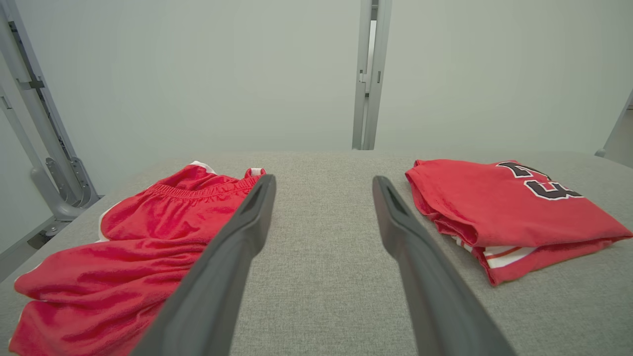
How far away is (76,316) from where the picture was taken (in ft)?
0.595

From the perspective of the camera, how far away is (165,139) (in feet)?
2.697

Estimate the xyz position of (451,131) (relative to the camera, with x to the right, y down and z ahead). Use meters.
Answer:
(0.470, -0.136, 0.840)

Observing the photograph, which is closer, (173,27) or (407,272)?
(407,272)

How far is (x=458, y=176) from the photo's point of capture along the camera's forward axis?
332mm

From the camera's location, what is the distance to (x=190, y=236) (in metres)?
0.234

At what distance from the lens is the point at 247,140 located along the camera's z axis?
2.740 feet

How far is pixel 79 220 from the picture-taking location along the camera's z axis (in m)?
0.347

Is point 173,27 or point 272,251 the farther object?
point 173,27

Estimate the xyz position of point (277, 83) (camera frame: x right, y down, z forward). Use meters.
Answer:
(-0.124, -0.273, 0.754)

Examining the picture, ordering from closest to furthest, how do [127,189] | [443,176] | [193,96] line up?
[443,176] < [127,189] < [193,96]

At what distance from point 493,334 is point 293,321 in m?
0.193

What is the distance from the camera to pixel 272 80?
750 mm

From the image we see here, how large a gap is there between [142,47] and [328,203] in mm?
758

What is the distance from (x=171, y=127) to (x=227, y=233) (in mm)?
880

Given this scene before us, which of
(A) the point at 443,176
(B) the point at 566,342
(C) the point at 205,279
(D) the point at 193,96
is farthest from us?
(D) the point at 193,96

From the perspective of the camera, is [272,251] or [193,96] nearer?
[272,251]

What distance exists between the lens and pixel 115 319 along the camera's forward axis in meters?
0.179

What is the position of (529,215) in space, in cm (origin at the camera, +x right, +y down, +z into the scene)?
(24.6, 5.3, 27.2)

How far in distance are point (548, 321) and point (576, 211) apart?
0.154 meters

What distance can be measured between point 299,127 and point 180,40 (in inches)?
17.08

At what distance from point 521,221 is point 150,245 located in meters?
0.392

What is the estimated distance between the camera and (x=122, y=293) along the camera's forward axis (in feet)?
0.620
